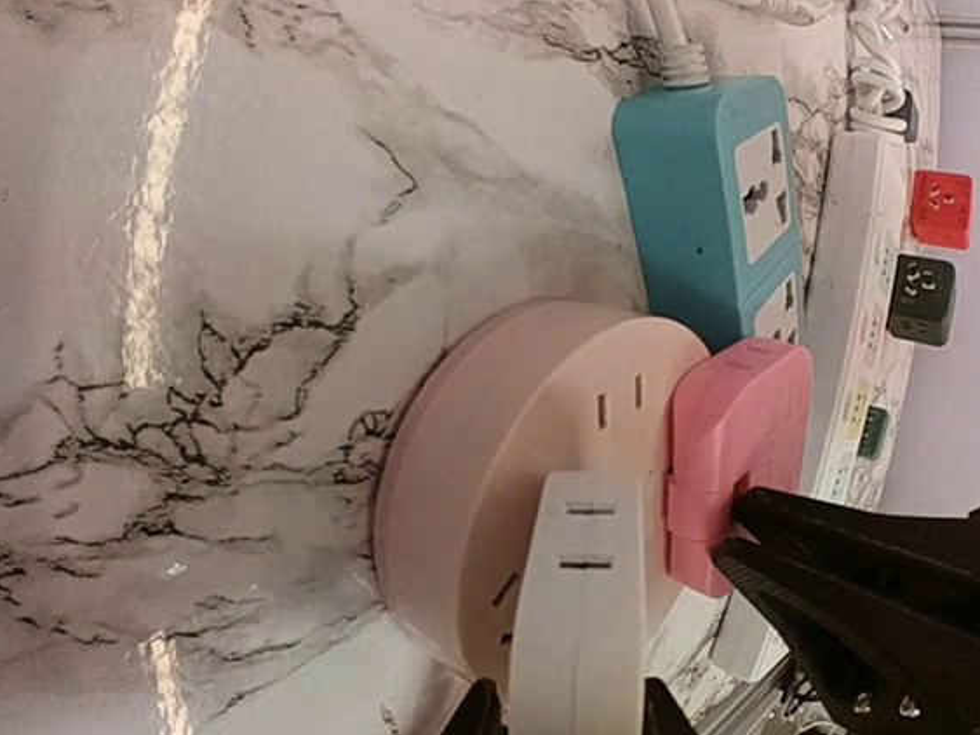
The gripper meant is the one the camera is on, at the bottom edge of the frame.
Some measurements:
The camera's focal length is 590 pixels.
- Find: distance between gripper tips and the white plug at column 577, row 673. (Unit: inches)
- 1.1 in.
